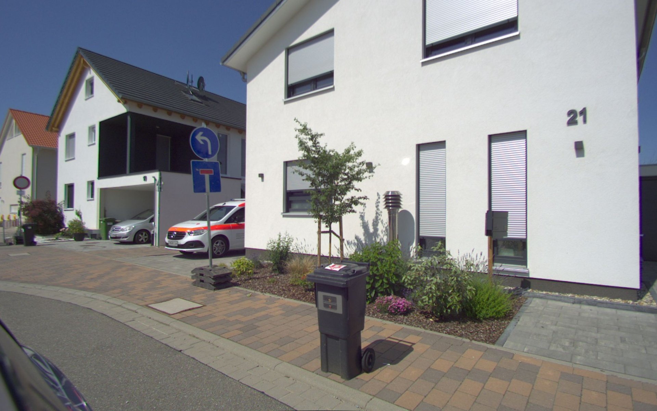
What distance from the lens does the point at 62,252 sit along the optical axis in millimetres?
11769

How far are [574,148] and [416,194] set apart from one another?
2610mm

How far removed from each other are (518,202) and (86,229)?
20.0 meters

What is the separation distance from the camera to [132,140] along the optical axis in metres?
15.9

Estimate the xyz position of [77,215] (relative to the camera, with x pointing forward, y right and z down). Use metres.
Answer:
(18.48, -13.30, 0.61)

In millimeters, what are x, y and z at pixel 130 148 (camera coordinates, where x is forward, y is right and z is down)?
(15842, -8974, -2499)

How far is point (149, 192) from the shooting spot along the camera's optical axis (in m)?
19.6

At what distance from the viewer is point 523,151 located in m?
5.69

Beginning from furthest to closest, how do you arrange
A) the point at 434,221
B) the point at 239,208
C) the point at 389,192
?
the point at 239,208 → the point at 389,192 → the point at 434,221

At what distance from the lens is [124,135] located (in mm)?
18518

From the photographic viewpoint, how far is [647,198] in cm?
467

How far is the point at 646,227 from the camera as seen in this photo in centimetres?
466

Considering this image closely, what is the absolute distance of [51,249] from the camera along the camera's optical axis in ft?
42.8

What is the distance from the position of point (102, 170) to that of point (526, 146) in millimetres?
19060

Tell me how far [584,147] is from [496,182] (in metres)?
1.32

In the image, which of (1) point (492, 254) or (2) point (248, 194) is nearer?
(1) point (492, 254)

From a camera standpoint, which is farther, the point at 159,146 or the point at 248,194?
the point at 159,146

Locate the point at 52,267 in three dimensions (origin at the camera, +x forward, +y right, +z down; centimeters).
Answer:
(876, -696, 157)

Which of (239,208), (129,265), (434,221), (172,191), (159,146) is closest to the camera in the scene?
(434,221)

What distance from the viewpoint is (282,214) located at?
9015 millimetres

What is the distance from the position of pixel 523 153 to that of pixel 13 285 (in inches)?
384

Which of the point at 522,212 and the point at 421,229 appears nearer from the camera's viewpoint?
the point at 522,212

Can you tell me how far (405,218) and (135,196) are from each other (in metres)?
17.1
